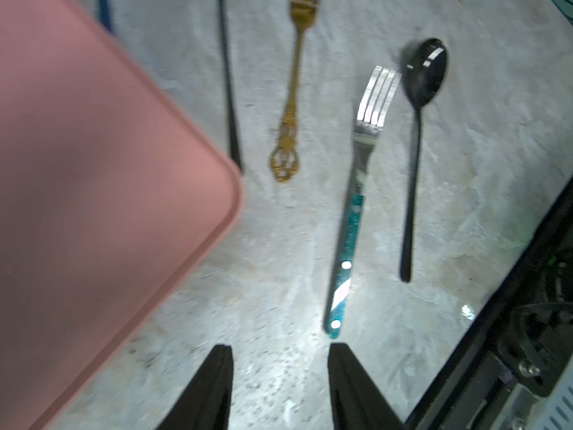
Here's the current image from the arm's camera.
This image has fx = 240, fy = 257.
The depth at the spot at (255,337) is 19.5 centimeters.
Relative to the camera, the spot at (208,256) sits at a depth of 19.5 centimeters.
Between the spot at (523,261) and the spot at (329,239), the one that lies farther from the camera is the spot at (523,261).
